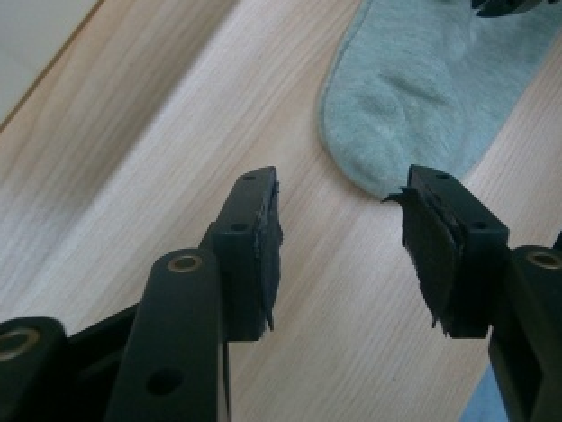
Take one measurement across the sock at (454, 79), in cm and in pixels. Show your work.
Physical span: about 8.2 cm
Edges: (353, 21), (511, 113)
Apparent span = sqrt((511 - 353)^2 + (113 - 21)^2) = 183 px
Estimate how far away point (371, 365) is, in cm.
16.0
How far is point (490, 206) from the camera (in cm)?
17.4
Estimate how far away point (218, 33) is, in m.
0.160
